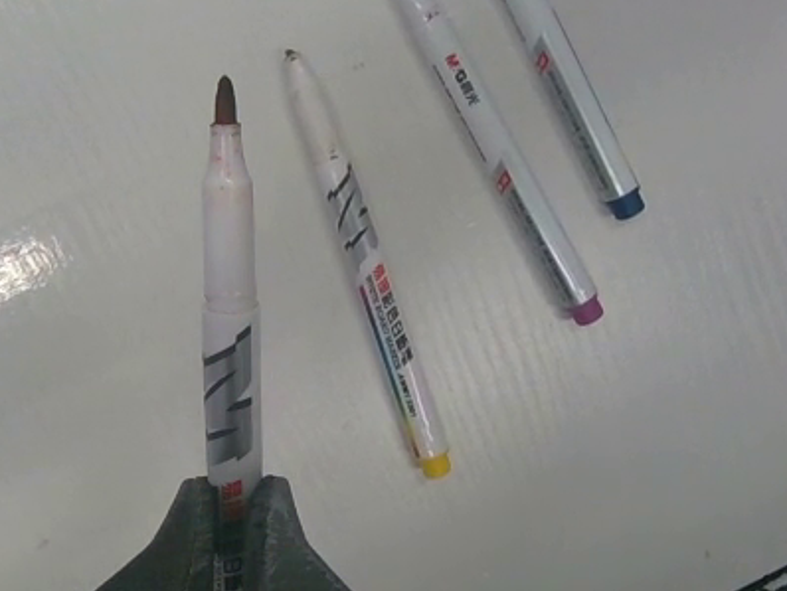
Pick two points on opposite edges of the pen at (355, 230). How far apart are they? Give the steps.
Actual size ≈ 12.9 cm
Edges: (293, 52), (440, 476)
Size in pixels = √((440 - 293)² + (476 - 52)²) = 449 px
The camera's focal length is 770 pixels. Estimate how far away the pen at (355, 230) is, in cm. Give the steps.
Distance from the camera = focal length × actual size / size in pixels = 770 × 12.9 / 449 = 22.1 cm
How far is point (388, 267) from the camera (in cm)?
22.4
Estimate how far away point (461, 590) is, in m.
0.249
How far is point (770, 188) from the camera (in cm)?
23.6
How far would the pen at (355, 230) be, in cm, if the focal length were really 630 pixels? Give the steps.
Distance from the camera = focal length × actual size / size in pixels = 630 × 12.9 / 449 = 18.1 cm
